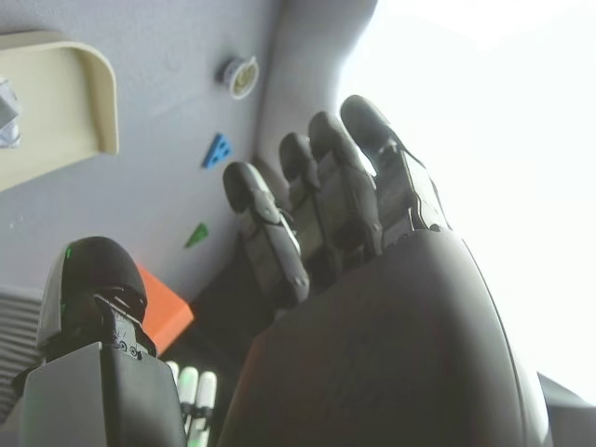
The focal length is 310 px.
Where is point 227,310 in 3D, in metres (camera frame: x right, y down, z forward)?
(-0.236, 0.189, 0.795)

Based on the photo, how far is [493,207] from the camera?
0.426 meters

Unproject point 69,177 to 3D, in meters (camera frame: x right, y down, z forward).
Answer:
(-0.200, -0.049, 0.243)

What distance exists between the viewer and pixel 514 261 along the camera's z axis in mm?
487

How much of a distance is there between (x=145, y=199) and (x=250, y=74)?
18.7 cm

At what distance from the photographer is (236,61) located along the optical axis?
32.6 centimetres

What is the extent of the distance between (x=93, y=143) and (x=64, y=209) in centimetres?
6.4

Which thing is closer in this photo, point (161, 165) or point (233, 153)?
point (161, 165)

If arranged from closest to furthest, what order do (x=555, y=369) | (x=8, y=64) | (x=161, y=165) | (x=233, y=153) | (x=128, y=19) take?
1. (x=8, y=64)
2. (x=128, y=19)
3. (x=161, y=165)
4. (x=233, y=153)
5. (x=555, y=369)

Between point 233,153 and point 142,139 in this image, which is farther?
point 233,153

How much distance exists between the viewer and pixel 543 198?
380mm

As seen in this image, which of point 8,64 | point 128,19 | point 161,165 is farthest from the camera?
point 161,165

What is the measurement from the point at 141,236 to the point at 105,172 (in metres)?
0.135

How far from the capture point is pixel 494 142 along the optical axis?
356mm

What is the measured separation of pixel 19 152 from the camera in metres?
0.190

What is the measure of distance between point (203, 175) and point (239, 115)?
0.096 meters

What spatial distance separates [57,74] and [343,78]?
272 mm

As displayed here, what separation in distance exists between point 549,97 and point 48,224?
0.465 m

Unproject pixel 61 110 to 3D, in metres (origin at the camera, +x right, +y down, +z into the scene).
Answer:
(-0.176, -0.088, 0.206)

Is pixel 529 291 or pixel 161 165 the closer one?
pixel 161 165

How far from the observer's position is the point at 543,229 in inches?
16.26

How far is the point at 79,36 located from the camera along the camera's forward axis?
188mm

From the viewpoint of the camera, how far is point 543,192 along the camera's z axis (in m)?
0.373
